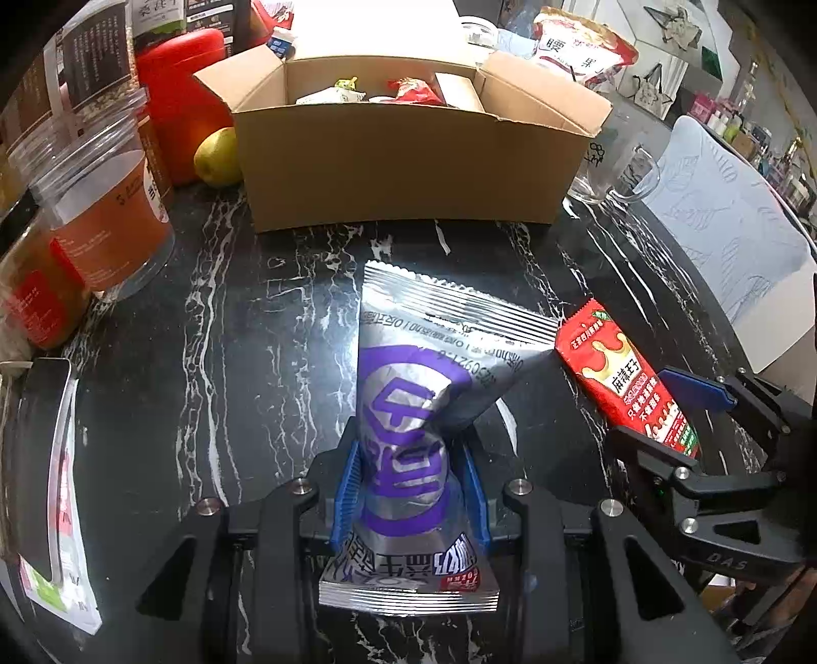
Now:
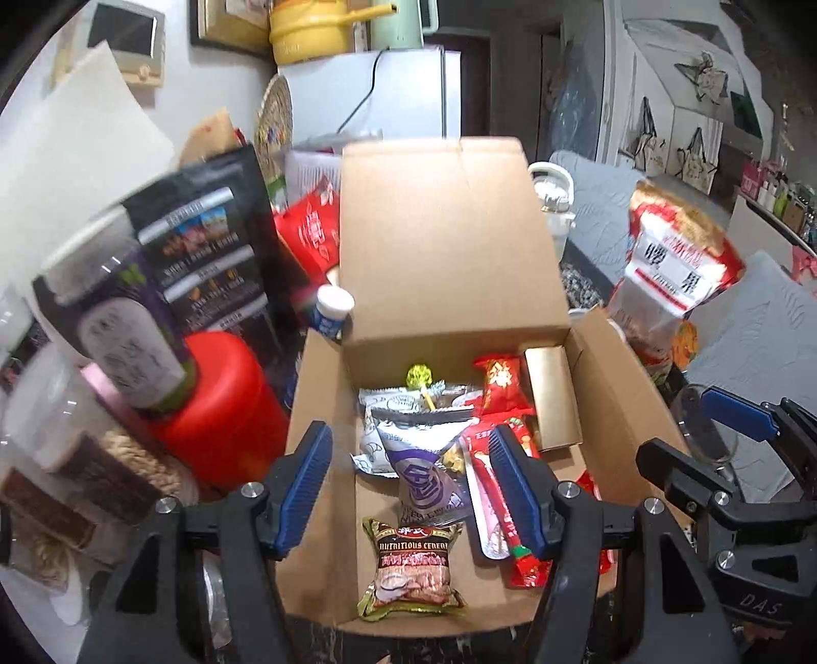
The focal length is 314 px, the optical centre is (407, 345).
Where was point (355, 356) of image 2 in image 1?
[294, 70]
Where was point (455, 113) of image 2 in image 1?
out of view
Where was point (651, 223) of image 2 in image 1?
[552, 29]
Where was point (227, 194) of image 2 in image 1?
out of view
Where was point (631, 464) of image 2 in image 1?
[538, 116]
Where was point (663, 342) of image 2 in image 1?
hidden
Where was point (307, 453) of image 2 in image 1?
on the gripper
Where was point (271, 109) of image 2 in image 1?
out of view
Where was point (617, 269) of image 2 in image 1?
hidden
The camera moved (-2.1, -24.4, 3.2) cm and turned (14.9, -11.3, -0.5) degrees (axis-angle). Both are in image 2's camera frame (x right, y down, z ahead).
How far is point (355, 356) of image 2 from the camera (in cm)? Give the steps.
In image 1: (294, 70)
Lens distortion: too large to triangulate
Depth by eye ≈ 29.2 cm
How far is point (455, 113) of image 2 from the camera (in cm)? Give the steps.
In image 1: out of view, so can't triangulate
Depth by eye ≈ 71.3 cm
